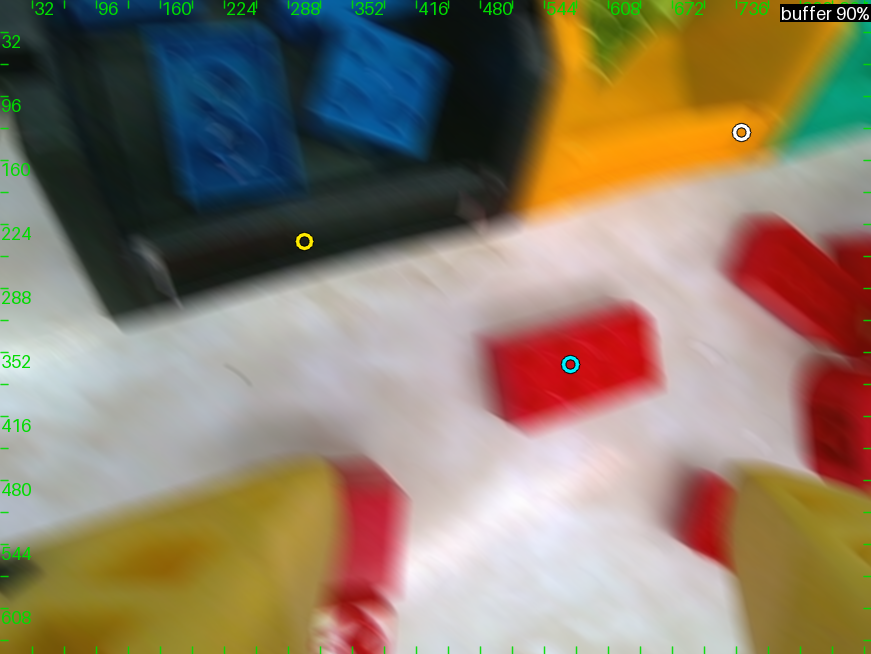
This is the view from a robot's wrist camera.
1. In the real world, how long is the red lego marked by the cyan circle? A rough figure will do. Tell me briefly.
Best guess, 7 cm.
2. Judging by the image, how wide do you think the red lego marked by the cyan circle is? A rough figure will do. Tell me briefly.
Approximately 3 cm.
